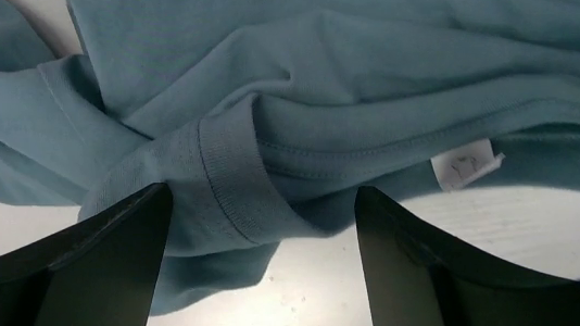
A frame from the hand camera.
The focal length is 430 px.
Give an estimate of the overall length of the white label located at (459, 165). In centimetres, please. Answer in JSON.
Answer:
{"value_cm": 2.4}
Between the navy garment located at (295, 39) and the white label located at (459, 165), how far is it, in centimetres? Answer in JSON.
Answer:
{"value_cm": 8.4}
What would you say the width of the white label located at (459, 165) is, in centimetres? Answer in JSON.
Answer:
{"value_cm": 1.4}
